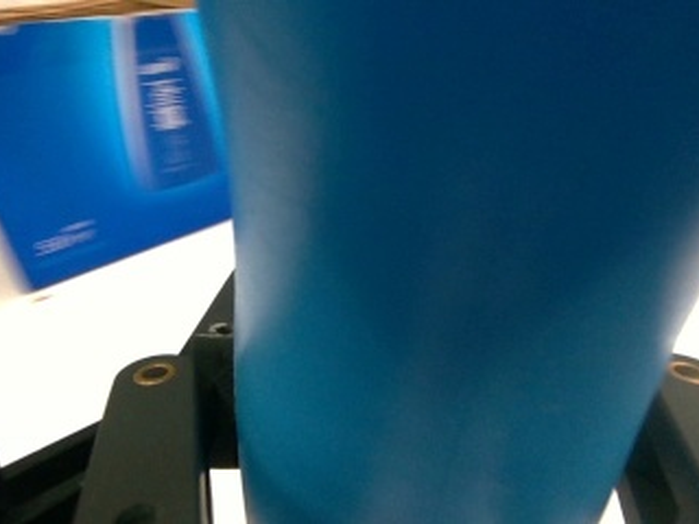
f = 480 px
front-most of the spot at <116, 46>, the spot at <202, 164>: The spot at <116, 46>
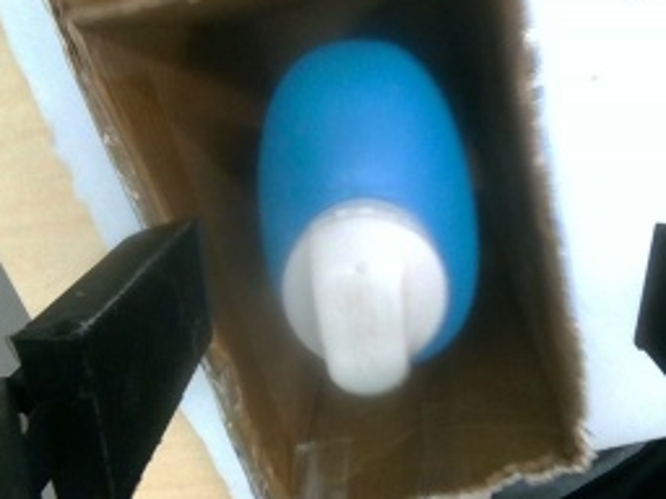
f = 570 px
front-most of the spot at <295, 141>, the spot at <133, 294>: The spot at <133, 294>
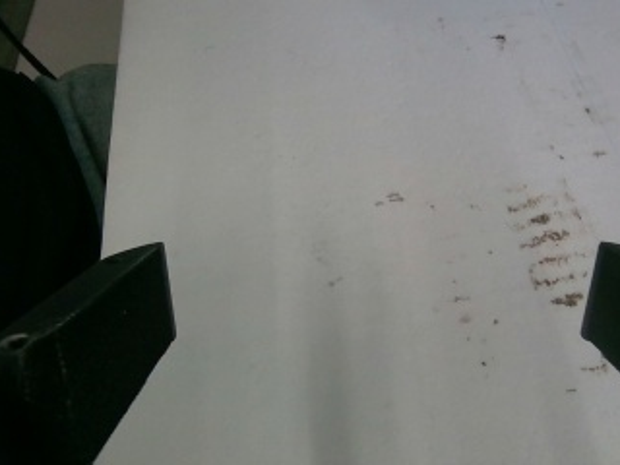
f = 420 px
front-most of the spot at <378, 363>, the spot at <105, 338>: The spot at <105, 338>
